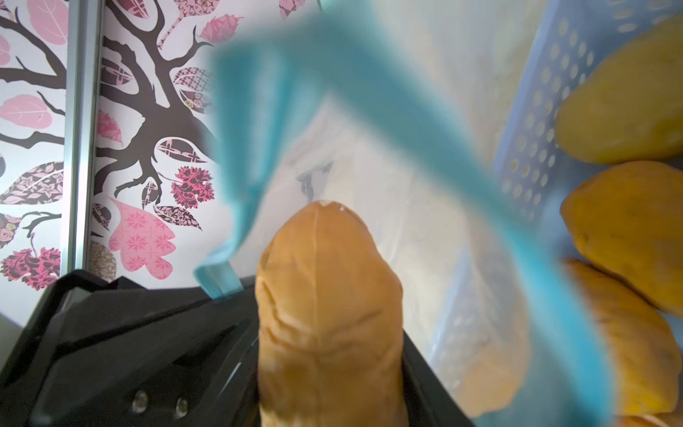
[request] How far are the gripper fingertips from the bagged potato at pixel (x=328, y=286)?
[reply] That's about 4 cm.
